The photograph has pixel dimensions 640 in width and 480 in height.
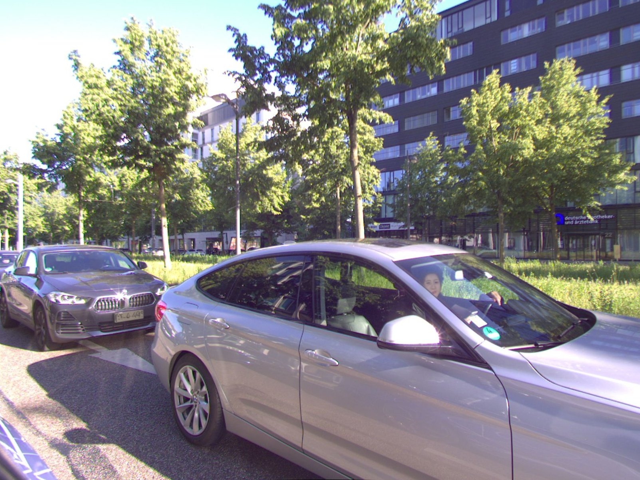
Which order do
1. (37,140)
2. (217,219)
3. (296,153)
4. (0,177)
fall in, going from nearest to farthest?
(296,153), (37,140), (0,177), (217,219)

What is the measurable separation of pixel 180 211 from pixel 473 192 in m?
27.1

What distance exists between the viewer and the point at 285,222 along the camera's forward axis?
45.4m

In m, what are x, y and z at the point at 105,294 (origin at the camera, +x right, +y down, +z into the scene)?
(-3.11, 0.77, 5.85)

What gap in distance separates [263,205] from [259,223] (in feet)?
39.8

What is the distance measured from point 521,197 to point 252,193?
19.3 meters

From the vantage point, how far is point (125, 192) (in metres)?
42.8

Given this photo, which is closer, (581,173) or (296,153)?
(296,153)

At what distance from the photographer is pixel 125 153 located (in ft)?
53.9

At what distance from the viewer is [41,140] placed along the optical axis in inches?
869

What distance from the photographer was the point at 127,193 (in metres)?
43.0

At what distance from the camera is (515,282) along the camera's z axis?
2.77m

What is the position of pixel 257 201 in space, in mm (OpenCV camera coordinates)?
(-4851, -2950, 31099)

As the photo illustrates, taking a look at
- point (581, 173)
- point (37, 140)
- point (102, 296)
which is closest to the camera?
point (102, 296)

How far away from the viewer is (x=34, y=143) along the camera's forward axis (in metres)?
21.7

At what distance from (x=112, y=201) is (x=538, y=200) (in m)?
42.5

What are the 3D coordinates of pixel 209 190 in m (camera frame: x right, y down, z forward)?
(-9.36, -4.12, 34.08)

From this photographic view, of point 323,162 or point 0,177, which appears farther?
point 0,177

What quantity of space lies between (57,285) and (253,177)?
24.4 metres

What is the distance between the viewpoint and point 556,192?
25597 mm

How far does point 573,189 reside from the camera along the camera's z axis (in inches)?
1003

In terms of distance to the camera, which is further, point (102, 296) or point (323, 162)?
point (323, 162)

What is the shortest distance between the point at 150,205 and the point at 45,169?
16695 millimetres
